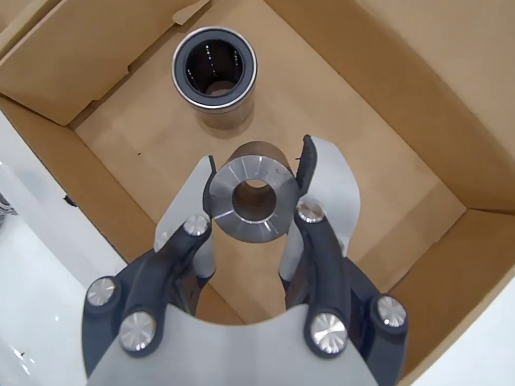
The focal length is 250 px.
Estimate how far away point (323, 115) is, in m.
0.208
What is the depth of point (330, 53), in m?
0.191
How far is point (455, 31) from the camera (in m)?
0.126
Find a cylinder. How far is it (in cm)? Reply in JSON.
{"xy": [214, 62], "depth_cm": 17.0}
